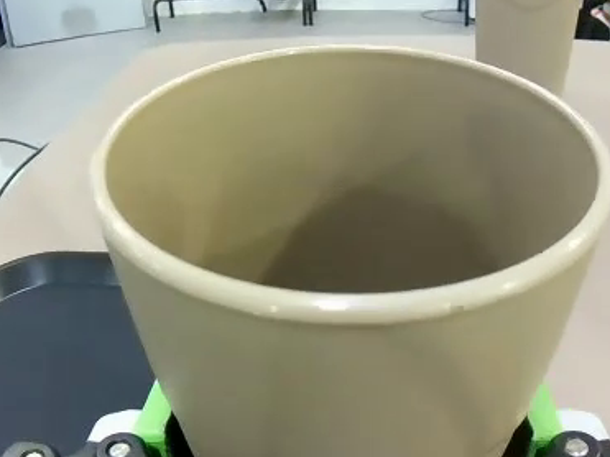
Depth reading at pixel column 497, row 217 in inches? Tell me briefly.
Depth: 4.6 in.
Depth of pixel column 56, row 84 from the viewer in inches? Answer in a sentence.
The camera is 119.4 in from pixel column 56, row 84.
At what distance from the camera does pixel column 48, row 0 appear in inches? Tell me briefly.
Roughly 142.3 in from the viewpoint.
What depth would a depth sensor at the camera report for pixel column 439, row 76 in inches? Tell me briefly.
About 4.5 in.
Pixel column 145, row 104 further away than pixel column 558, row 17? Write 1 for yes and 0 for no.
0
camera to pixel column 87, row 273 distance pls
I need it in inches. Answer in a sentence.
I'd say 12.4 in.
